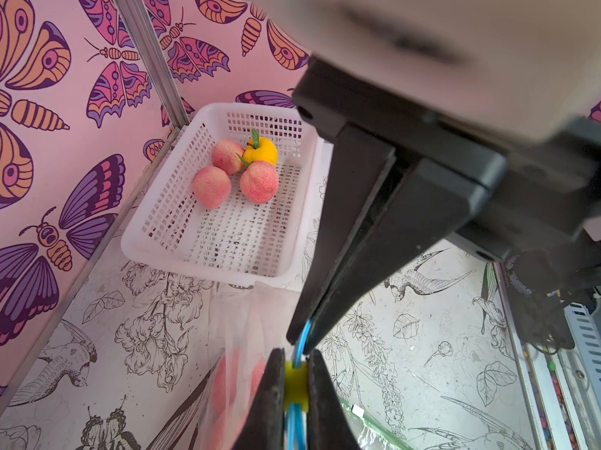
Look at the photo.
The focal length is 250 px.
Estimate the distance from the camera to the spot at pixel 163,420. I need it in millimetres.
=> 341
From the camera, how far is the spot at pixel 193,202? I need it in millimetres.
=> 494
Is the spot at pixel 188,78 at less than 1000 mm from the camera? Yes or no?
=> Yes.
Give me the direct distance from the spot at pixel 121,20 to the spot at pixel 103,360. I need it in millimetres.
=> 580
